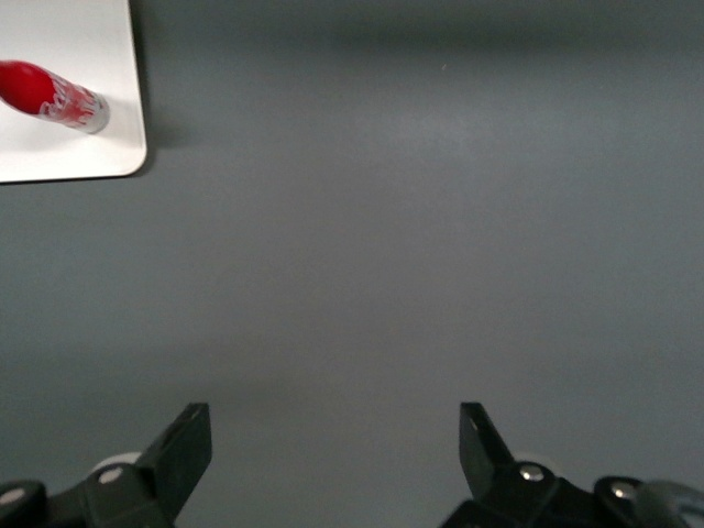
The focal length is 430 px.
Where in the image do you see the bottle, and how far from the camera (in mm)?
[50,95], 416 mm

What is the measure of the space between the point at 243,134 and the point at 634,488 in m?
0.552

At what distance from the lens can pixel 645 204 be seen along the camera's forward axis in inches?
23.82

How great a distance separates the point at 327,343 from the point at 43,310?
381 mm

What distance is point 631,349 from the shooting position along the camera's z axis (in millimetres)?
631

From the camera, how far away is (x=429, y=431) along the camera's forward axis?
2.041 feet

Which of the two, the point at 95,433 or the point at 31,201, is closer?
the point at 31,201

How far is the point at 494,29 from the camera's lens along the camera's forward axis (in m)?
0.559

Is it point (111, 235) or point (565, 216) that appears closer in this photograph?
point (111, 235)

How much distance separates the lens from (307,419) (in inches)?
23.86

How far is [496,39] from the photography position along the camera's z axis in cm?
56.0

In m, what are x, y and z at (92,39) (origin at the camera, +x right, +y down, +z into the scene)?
(-0.329, -0.282, 0.523)

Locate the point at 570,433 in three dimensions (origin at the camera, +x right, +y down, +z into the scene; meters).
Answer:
(0.325, 0.258, 0.640)

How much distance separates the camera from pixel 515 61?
0.566 meters

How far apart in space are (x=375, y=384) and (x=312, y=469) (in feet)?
0.514

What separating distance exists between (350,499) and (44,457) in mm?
435

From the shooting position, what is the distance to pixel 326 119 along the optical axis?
0.557 meters
